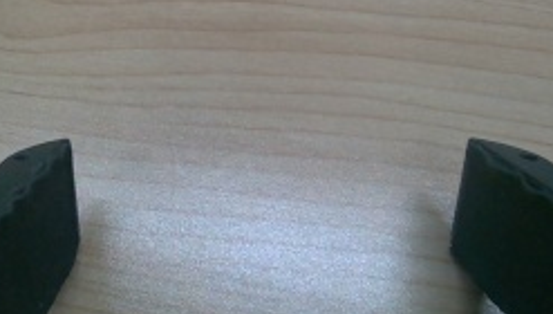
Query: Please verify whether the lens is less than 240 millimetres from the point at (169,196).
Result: Yes
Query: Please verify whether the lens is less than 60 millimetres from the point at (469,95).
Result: No
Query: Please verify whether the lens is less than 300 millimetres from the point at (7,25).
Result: Yes
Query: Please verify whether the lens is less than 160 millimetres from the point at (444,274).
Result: Yes
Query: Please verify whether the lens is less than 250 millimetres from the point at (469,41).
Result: Yes
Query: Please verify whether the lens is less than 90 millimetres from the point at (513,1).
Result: No
